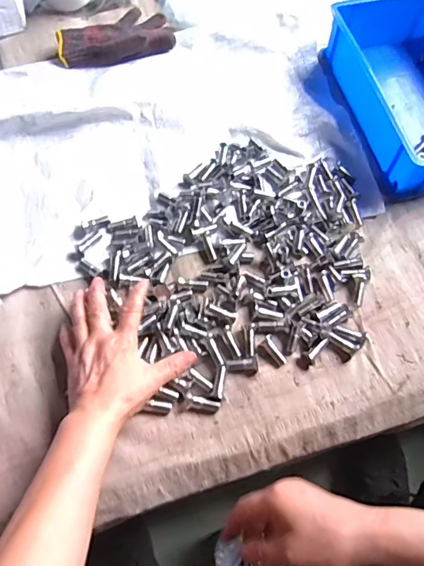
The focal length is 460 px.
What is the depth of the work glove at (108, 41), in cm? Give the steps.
Edge pixels: (57, 58), (173, 30)
Real size ~ 18.3 cm
Size in pixels = sqrt((173 - 57)**2 + (58 - 30)**2) = 119 px
Depth = focal length * real size / size in pixels = 460 * 18.3 / 119 = 70.7 cm
